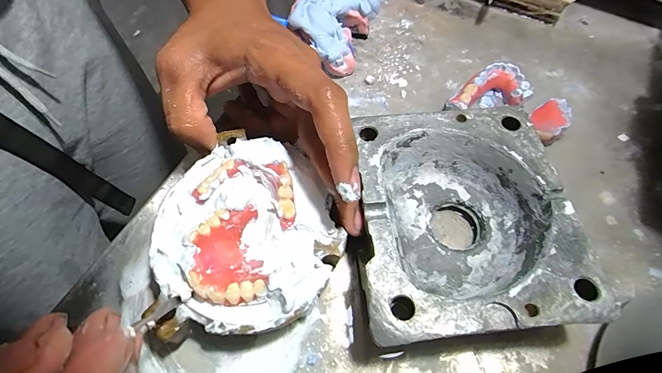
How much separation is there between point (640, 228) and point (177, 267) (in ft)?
0.928

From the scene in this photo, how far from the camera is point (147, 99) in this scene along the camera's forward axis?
484 millimetres

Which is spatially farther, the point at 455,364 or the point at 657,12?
the point at 657,12

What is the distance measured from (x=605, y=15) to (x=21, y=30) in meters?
0.551

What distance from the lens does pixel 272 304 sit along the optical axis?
0.168m

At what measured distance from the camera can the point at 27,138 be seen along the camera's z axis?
329mm

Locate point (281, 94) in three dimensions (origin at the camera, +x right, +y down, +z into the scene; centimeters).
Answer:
(-2.7, -5.1, 19.3)

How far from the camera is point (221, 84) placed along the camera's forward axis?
20.6 centimetres

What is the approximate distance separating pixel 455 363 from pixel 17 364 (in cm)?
18.0

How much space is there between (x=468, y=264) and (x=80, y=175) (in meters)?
0.407

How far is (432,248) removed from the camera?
0.674ft

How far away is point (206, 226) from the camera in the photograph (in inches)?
7.01

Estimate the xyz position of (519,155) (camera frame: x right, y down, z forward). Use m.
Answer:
(0.109, -0.018, 0.201)

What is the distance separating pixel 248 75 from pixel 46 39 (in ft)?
0.957

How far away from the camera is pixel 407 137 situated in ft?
0.690

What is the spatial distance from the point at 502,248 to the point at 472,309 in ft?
0.199

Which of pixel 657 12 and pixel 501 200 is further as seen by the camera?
pixel 657 12

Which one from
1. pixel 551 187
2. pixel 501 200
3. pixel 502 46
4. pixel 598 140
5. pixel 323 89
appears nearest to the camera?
pixel 323 89

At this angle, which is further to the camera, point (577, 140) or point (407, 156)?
point (577, 140)

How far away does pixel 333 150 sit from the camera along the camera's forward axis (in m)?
0.166

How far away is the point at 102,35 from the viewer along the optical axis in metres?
0.405

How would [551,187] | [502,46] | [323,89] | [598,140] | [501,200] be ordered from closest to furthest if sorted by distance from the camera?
[323,89] → [551,187] → [501,200] → [598,140] → [502,46]

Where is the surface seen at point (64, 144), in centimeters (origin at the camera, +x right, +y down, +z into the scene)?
(-27.7, -4.3, 36.1)
